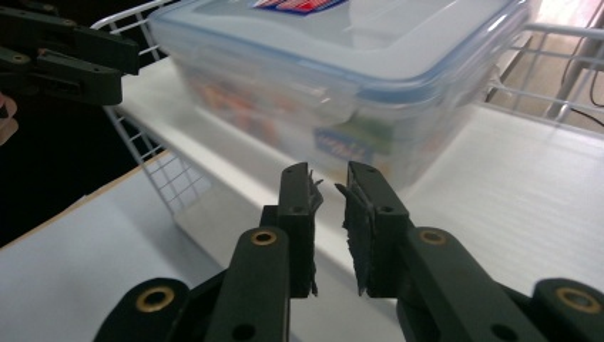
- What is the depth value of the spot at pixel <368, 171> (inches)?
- 3.8 in
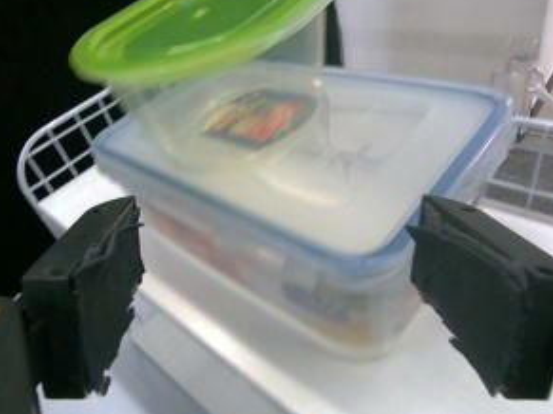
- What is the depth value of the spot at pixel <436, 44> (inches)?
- 61.2 in
